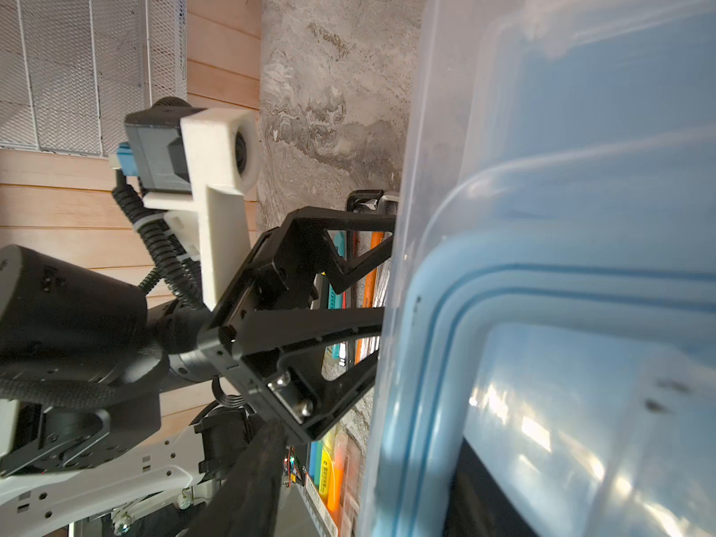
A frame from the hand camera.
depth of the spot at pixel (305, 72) 41.0 cm
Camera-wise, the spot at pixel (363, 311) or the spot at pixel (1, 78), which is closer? the spot at pixel (363, 311)
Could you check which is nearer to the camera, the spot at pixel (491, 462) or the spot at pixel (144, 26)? the spot at pixel (491, 462)
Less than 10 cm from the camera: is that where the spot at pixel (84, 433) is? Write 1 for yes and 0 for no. 0
